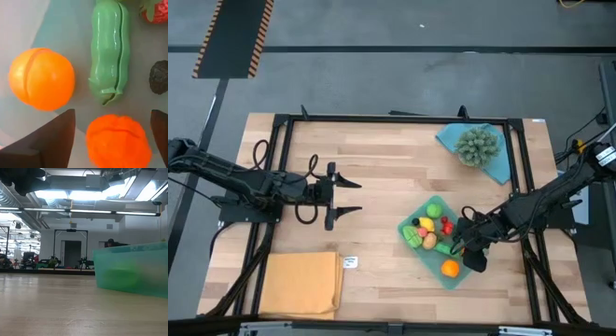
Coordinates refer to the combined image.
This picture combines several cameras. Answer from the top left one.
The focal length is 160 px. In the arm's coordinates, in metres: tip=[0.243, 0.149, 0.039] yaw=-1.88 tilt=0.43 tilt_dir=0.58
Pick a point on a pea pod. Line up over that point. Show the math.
Pea pod: pixel (109, 50)
Going straight down, the gripper lands at: (129, 105)
Offset right in the image ~ -0.012 m
Offset up in the image ~ 0.048 m
Image right, in the arm's axes = (cos(yaw), sin(yaw)) = (cos(-1.88), sin(-1.88)) = (-0.304, -0.953)
Image up, in the arm's axes = (-sin(yaw), cos(yaw)) = (0.953, -0.304)
Move = offset right * image right + offset up * image up = -0.012 * (-0.304, -0.953) + 0.048 * (0.953, -0.304) = (0.049, -0.003) m
Target = tip + move = (0.243, 0.149) + (0.049, -0.003) = (0.292, 0.146) m
Distance to move = sqrt(0.049**2 + (-0.003)**2) = 0.049 m
Lined up to begin with (within 0.02 m)? 0.049 >= 0.02, so no
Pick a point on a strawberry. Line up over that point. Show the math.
Strawberry: pixel (161, 10)
Going straight down, the gripper lands at: (129, 105)
Offset right in the image ~ 0.026 m
Offset up in the image ~ 0.076 m
Image right, in the arm's axes = (cos(yaw), sin(yaw)) = (cos(-1.88), sin(-1.88)) = (-0.304, -0.953)
Image up, in the arm's axes = (-sin(yaw), cos(yaw)) = (0.953, -0.304)
Move = offset right * image right + offset up * image up = 0.026 * (-0.304, -0.953) + 0.076 * (0.953, -0.304) = (0.065, -0.048) m
Target = tip + move = (0.243, 0.149) + (0.065, -0.048) = (0.308, 0.101) m
Distance to move = sqrt(0.065**2 + (-0.048)**2) = 0.081 m
Lined up to begin with (within 0.02 m)? 0.081 >= 0.02, so no
